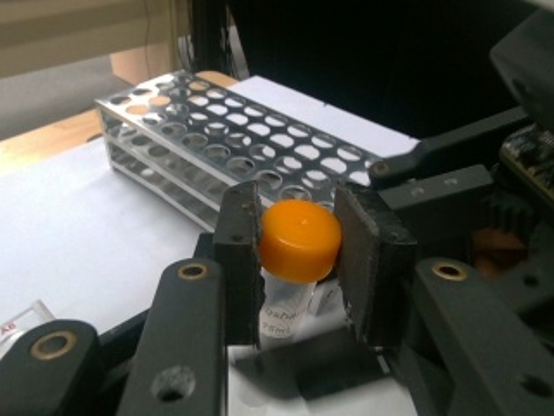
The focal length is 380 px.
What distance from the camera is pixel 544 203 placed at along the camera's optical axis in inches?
3.87

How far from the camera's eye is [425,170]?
132mm

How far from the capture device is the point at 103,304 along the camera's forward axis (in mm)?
248

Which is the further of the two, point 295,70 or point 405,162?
point 295,70

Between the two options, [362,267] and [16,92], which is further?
[16,92]

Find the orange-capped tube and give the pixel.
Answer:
(289, 279)

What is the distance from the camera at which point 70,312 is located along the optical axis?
0.241m

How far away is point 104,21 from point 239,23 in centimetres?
51.9

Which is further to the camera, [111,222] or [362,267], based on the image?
[111,222]

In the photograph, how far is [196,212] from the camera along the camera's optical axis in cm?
29.8

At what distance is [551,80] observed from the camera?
0.257 feet

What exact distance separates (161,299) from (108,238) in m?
0.259

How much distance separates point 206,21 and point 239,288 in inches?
58.62

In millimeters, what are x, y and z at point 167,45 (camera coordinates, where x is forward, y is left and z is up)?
(1629, 485, 714)

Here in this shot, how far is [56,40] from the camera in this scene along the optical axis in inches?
51.73

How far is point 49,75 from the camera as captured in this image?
6.778ft

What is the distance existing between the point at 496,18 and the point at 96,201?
2.916ft

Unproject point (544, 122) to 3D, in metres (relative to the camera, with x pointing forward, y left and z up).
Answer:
(0.096, -0.066, 0.021)
